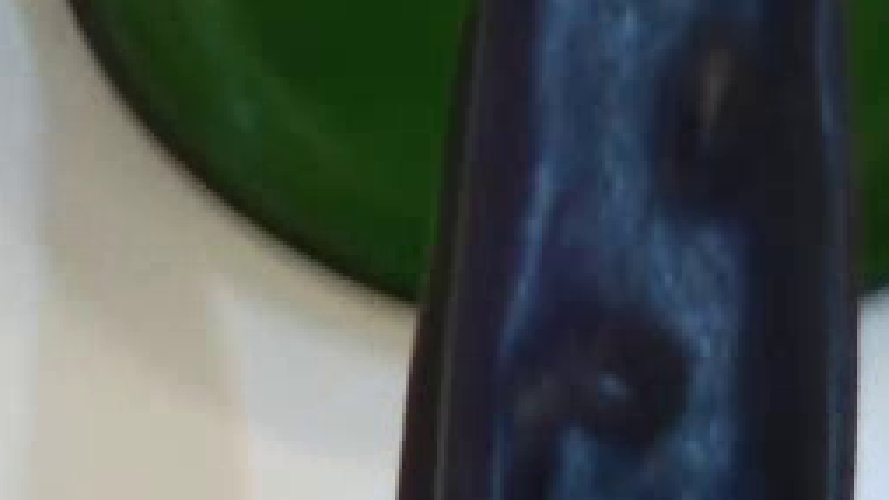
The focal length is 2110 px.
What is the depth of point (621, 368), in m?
0.154
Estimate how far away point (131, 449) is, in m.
0.407
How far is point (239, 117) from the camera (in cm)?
40.2
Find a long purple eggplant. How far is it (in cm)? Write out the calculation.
Pixel: (631, 386)
Edge pixels: (441, 218), (850, 235)
Size in pixels = √((850 - 441)² + (235 - 218)²) = 409 px
Actual size ≈ 3.1 cm
Depth = focal length × actual size / size in pixels = 2110 × 3.1 / 409 = 16.0 cm
